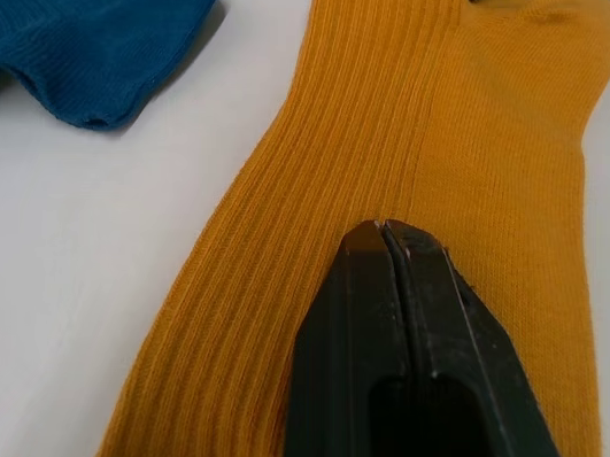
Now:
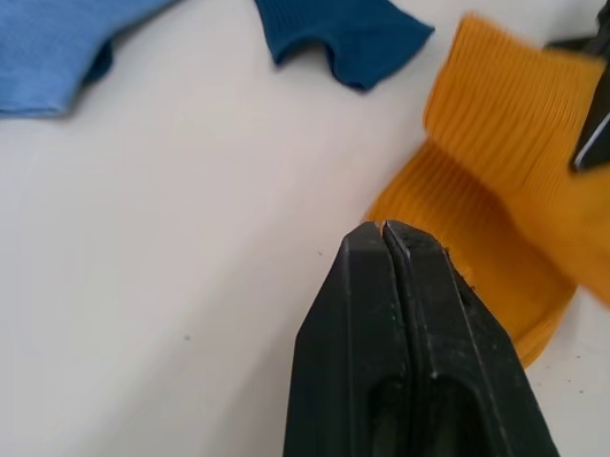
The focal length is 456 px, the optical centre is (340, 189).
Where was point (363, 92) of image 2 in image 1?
[112, 131]
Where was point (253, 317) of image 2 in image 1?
out of view
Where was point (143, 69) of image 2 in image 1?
out of view
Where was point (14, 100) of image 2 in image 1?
out of view
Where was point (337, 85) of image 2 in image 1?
[62, 132]
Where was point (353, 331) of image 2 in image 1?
on the gripper
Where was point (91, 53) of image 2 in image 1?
out of view
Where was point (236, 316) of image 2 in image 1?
out of view
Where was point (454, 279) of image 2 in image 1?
on the gripper
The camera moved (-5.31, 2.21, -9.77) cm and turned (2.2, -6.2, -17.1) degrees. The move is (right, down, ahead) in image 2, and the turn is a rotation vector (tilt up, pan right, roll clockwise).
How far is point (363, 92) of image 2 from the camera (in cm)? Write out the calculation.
Match in image 1: (112, 131)
Lens distortion: small
Without the rotation = (112, 131) rotated by (-2.2, 6.2, 17.1) degrees = (194, 97)
Shift in x = 194 − 363 = -169 px
Pixels from centre = 194 − 340 = -146 px
Depth = (focal length × move right − pixels from centre × move ahead) ÷ shift = (456 × (-5.31) − (-146) × (-9.77)) ÷ (-169) = (-2421.36 − 1426.42) ÷ (-169) = -3847.78 ÷ (-169) = 22.8 cm
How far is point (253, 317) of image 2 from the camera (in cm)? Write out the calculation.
Match in image 1: out of view, so can't triangulate
Depth by eye ≈ 14.9 cm
